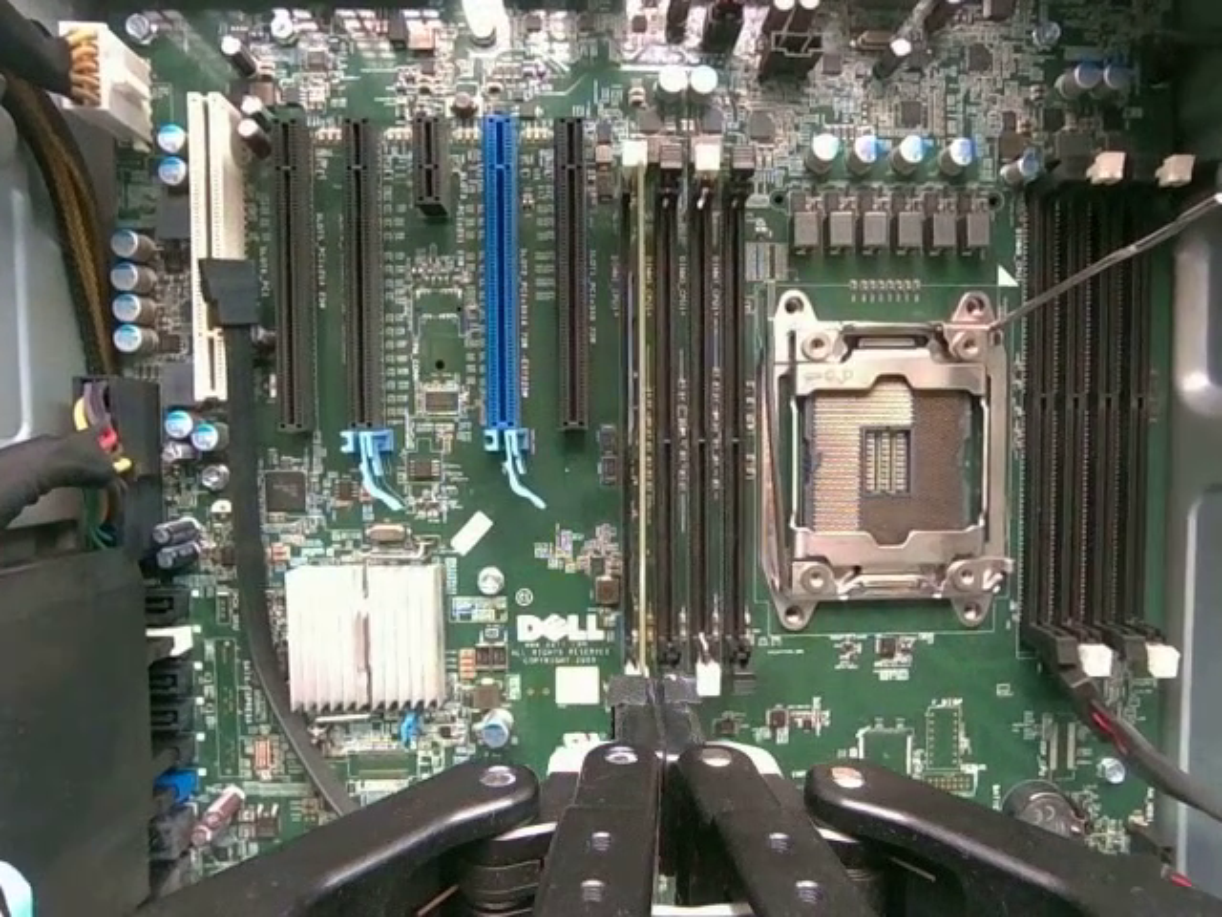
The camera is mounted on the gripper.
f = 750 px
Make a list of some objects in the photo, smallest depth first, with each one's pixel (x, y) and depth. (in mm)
black cable: [31, 469], 163 mm
black plastic box: [75, 742], 175 mm
black cable: [39, 123], 194 mm
black cable: [1127, 740], 202 mm
black cable: [230, 287], 205 mm
white power connector: [123, 109], 208 mm
white heatsink: [359, 635], 222 mm
green computer motherboard: [524, 287], 228 mm

